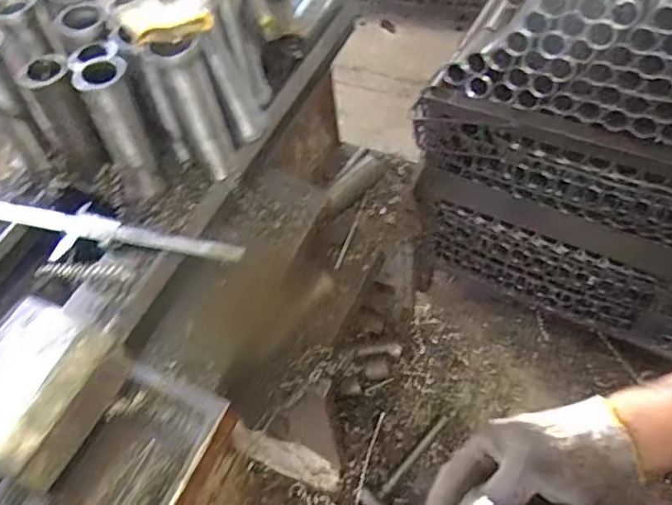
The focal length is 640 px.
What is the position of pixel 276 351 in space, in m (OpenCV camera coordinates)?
(-0.099, 0.163, 1.052)

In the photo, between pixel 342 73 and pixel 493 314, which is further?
pixel 342 73

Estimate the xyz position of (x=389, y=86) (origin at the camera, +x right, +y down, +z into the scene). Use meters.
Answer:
(0.178, -0.554, 2.146)

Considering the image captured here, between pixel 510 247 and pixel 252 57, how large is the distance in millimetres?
761

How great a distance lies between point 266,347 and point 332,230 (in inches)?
9.05

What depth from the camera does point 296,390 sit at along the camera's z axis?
985mm

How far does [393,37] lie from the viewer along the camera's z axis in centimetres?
212.9

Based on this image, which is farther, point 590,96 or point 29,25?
point 590,96

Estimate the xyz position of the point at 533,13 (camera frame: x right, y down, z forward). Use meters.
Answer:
(0.306, -0.371, 1.009)

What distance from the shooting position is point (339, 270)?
3.580 ft

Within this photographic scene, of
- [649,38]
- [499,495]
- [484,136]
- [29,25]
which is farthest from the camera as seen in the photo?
[484,136]

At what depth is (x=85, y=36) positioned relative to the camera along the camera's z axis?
722 mm

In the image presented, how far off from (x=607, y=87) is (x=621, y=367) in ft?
2.431

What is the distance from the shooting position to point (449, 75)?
3.829 ft

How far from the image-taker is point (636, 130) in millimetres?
1056

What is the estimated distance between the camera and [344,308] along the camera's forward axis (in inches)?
42.08

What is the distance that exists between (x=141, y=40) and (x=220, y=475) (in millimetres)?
467

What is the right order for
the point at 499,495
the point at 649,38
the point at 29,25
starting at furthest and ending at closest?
the point at 649,38 → the point at 29,25 → the point at 499,495

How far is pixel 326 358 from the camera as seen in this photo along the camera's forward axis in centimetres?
99.6

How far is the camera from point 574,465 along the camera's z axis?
17.48 inches

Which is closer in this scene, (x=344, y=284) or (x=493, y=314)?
(x=344, y=284)

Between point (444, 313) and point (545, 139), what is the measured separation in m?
0.613

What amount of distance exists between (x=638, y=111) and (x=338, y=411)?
31.92 inches
